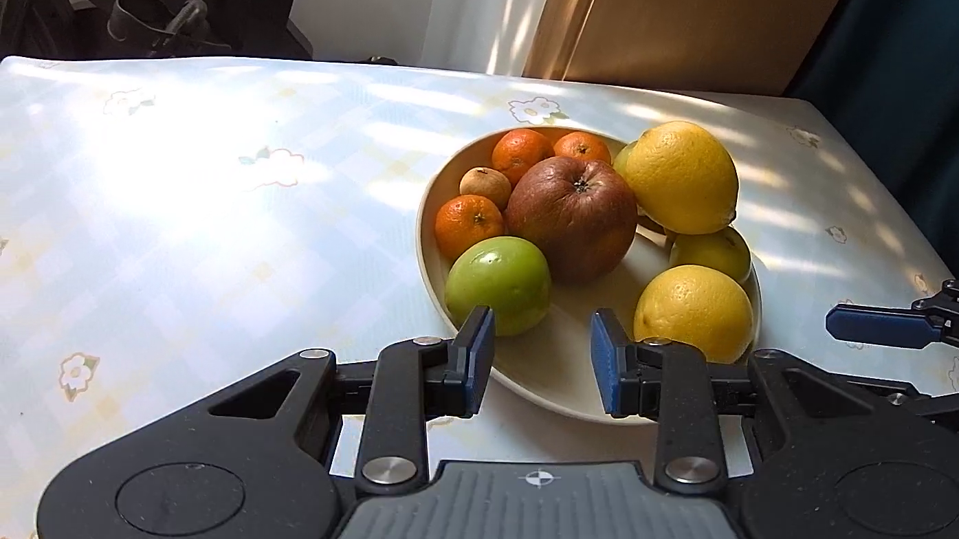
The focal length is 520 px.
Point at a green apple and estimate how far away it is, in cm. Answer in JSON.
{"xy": [502, 273], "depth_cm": 21.9}
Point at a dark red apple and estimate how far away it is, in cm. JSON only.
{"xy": [575, 207], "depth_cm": 24.3}
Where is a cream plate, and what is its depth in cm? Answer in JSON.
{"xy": [544, 363], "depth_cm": 23.8}
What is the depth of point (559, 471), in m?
0.061
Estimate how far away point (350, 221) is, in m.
0.269
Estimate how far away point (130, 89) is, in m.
0.281
